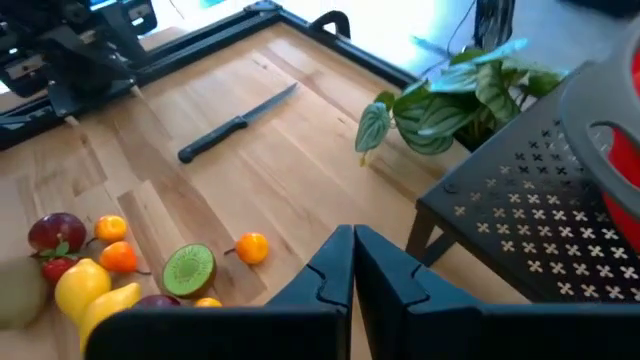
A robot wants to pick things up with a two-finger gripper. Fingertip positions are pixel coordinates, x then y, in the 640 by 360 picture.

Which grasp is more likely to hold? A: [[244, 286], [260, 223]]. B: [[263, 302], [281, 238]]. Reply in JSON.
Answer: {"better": "A", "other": "slips"}

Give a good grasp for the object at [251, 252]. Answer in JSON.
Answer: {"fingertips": [[237, 267], [272, 240]]}

